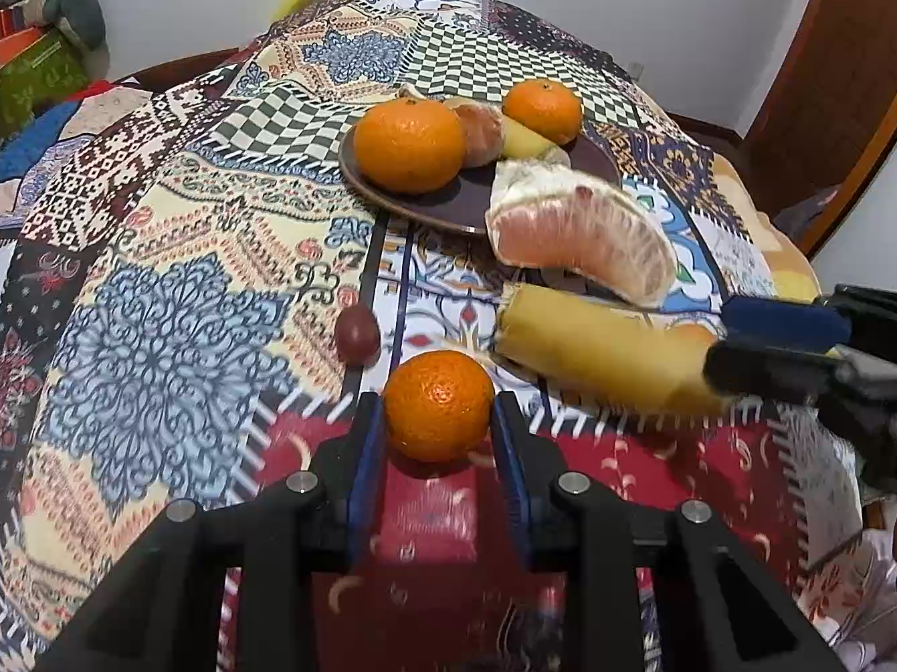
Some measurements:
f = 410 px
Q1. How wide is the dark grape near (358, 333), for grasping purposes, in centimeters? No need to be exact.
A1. Just about 2 cm.

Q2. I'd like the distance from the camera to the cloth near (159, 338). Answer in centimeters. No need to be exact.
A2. I'd say 15 cm.

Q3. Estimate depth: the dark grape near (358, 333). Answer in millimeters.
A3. I'd say 164 mm.

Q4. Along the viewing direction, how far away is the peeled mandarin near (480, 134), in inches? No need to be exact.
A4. The peeled mandarin near (480, 134) sits about 9 in away.

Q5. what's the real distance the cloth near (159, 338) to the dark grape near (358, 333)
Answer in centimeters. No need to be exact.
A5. It comes to 9 cm.

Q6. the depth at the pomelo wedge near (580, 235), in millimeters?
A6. The pomelo wedge near (580, 235) sits about 189 mm away.

